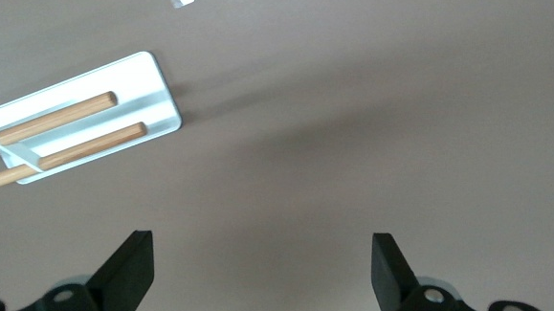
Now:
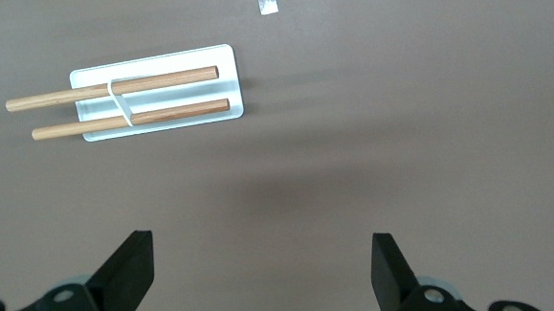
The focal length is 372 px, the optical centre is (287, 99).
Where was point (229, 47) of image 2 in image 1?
[146, 54]
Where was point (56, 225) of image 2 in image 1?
[16, 274]
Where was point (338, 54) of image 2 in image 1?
[273, 37]
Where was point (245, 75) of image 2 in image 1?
[173, 81]
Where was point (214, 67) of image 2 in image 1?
[108, 93]
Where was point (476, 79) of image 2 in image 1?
[440, 37]
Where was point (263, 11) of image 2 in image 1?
[177, 4]
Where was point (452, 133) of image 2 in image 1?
[421, 103]
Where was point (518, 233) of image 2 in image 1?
[513, 199]
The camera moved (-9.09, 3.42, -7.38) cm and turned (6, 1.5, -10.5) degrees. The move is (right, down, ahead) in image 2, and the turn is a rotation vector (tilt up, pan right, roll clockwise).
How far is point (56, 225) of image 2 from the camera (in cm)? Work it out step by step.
Same point in image 1: (16, 274)
Lens distortion: small
Corrected for the turn = (16, 274) rotated by (-6, -1.5, 10.5) degrees = (-47, 270)
Parallax in x = -47 - 56 = -103 px
Pixels from centre = -47 - 287 = -334 px
Depth = (focal length · move right - pixels from centre · move ahead) / parallax = (372 · (-9.09) - (-334) · (-7.38)) / (-103) = (-3381.48 - 2464.92) / (-103) = -5846.4 / (-103) = 56.8 cm
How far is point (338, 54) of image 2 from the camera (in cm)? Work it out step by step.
Same point in image 1: (273, 37)
Lens distortion: small
Corrected for the turn = (273, 37) rotated by (-6, -1.5, 10.5) degrees = (271, 74)
Parallax in x = 271 - 338 = -67 px
Pixels from centre = 271 - 287 = -16 px
Depth = (focal length · move right - pixels from centre · move ahead) / parallax = (372 · (-9.09) - (-16) · (-7.38)) / (-67) = (-3381.48 - 118.08) / (-67) = -3499.56 / (-67) = 52.2 cm
